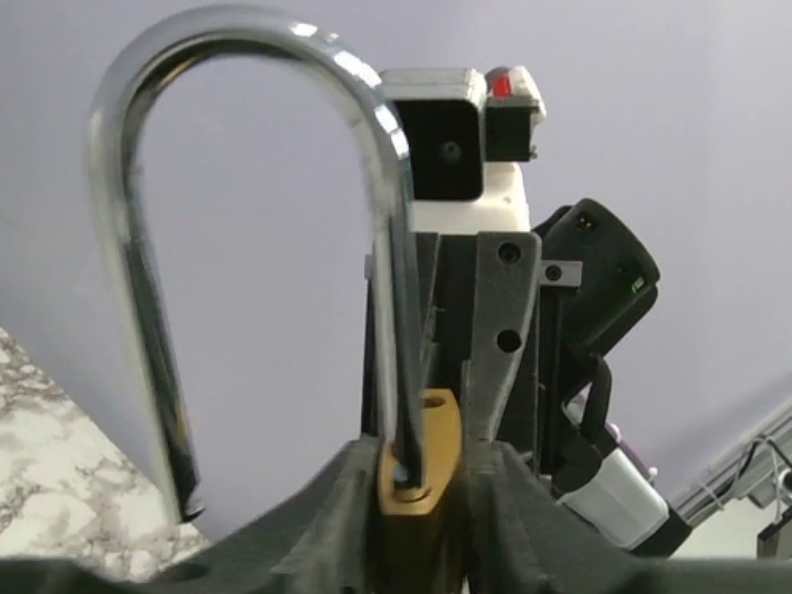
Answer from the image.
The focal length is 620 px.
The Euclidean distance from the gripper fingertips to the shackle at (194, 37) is 9.7 cm.
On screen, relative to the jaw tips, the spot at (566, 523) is lower.
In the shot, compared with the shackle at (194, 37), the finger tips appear lower.
